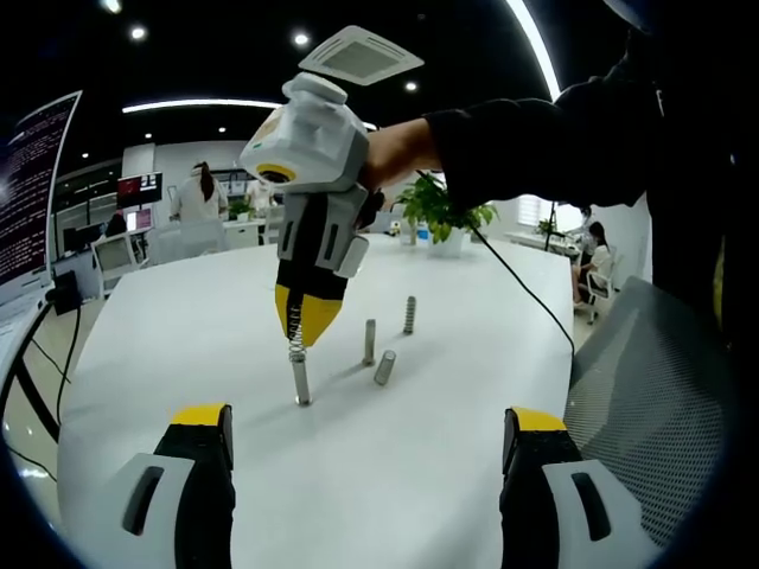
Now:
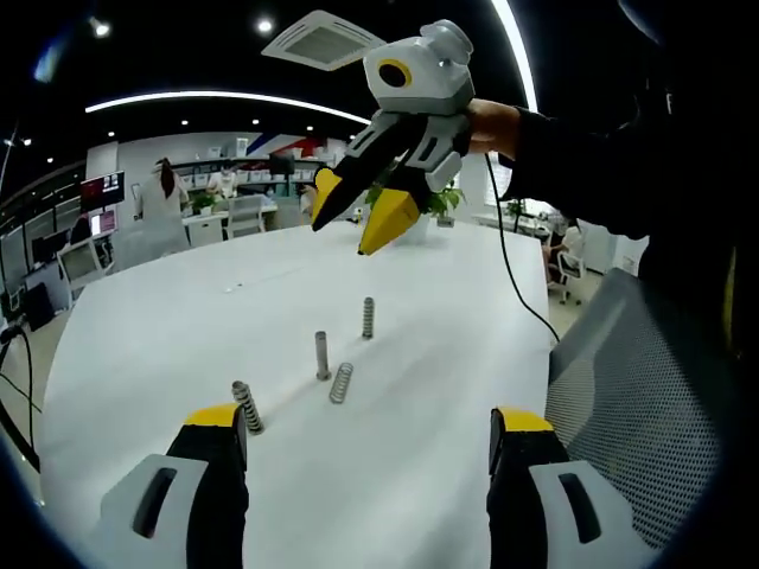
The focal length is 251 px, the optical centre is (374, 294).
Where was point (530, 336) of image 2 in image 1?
[555, 341]
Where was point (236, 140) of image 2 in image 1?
hidden
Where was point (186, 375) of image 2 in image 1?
[235, 355]
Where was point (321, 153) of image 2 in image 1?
hidden
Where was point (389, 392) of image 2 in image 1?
[427, 379]
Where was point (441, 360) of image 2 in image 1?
[474, 356]
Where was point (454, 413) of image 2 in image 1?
[484, 399]
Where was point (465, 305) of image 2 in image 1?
[496, 312]
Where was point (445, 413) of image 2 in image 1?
[476, 398]
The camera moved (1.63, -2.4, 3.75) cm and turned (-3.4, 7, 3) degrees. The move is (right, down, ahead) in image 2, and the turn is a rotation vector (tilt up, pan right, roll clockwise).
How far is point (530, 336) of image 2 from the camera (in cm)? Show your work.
In image 1: (555, 341)
Lens distortion: too large to triangulate
Estimated depth: about 35.4 cm
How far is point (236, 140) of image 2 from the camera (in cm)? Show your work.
In image 1: hidden, so can't triangulate
Estimated depth: about 423.0 cm
